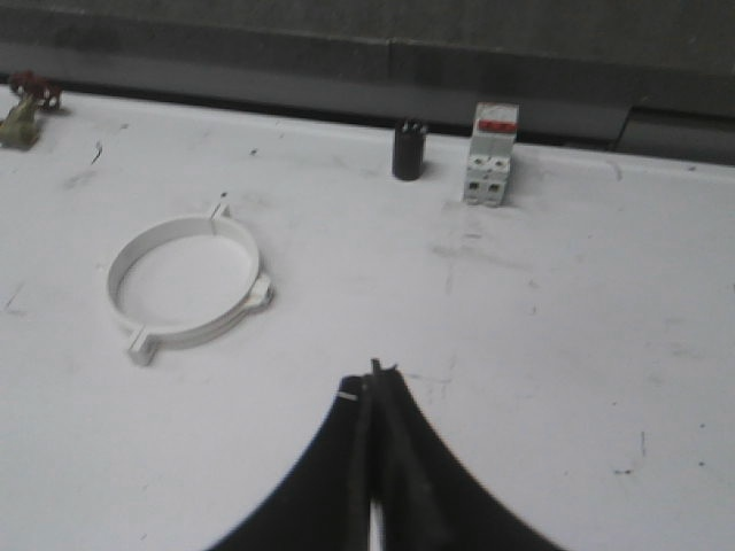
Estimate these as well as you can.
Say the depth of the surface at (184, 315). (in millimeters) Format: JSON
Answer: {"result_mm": 441}
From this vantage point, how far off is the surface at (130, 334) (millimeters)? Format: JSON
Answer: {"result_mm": 429}
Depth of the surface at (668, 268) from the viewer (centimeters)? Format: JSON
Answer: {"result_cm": 46.4}
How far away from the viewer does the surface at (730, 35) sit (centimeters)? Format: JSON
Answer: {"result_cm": 51.1}
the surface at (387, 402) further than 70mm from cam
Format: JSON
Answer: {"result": true}
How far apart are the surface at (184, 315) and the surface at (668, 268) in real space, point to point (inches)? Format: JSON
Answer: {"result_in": 15.4}
